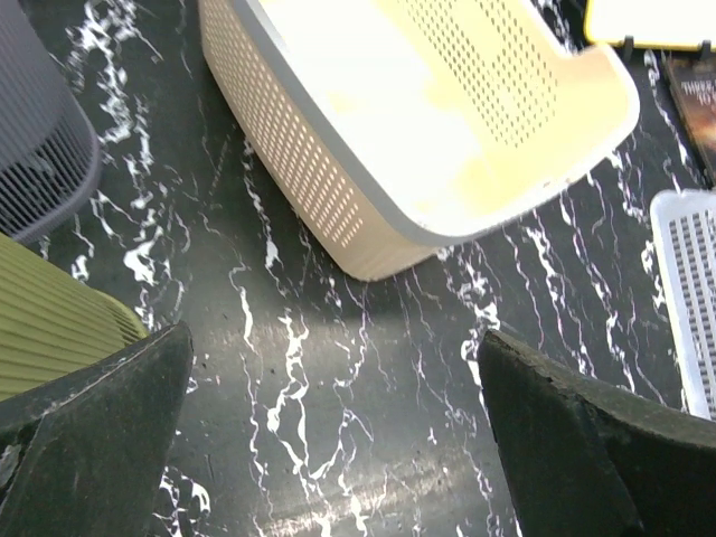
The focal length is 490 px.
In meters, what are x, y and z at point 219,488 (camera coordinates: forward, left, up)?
(0.421, 0.123, -0.195)

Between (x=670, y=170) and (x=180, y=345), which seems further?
(x=670, y=170)

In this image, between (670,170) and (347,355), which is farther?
(670,170)

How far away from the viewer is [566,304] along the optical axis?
57.6cm

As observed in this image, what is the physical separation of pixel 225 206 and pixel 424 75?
0.963 ft

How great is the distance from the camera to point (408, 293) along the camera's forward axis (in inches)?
20.59

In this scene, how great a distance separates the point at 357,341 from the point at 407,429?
0.100m

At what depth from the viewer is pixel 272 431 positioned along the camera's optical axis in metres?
0.446

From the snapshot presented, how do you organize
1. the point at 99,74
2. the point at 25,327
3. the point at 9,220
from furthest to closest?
the point at 99,74, the point at 9,220, the point at 25,327

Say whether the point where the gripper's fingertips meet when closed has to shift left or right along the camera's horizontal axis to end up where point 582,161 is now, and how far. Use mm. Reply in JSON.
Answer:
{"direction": "right", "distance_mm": 180}

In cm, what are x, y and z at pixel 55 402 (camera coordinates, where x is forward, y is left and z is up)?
(8.2, 5.3, -2.3)

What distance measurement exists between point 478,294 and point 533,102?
20.9cm

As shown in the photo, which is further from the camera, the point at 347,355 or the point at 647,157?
the point at 647,157

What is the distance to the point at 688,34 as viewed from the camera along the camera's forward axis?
721 mm

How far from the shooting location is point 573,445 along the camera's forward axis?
3.68 inches

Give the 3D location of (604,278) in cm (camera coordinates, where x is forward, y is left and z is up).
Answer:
(60.3, -30.3, -1.2)

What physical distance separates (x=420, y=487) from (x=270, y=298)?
236 millimetres

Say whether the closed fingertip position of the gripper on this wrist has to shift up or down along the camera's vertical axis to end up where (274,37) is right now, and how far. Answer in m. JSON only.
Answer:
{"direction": "up", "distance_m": 0.178}

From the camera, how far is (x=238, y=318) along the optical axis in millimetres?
465

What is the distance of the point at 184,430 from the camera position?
42.5cm

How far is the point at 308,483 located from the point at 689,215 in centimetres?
56.0

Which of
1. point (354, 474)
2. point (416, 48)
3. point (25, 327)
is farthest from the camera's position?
point (416, 48)

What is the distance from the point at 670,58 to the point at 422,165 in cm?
47.4

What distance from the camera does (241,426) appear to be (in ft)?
1.440

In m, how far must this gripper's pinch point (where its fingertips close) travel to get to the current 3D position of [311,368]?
0.334

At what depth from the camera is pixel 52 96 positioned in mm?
346

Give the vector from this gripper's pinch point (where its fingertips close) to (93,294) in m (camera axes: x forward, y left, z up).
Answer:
(0.172, 0.172, 0.002)
